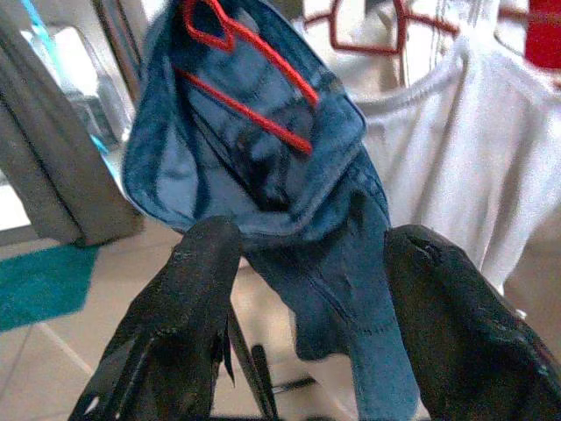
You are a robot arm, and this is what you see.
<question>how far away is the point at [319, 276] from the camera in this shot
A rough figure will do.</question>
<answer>Around 33 cm.</answer>
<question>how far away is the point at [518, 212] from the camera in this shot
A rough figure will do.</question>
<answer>Around 28 cm.</answer>
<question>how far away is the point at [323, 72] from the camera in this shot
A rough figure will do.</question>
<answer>Around 28 cm.</answer>
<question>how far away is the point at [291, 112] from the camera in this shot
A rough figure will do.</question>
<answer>Around 28 cm.</answer>
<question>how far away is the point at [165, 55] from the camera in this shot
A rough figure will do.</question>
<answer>Around 27 cm.</answer>
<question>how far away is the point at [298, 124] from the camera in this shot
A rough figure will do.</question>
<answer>Around 28 cm.</answer>
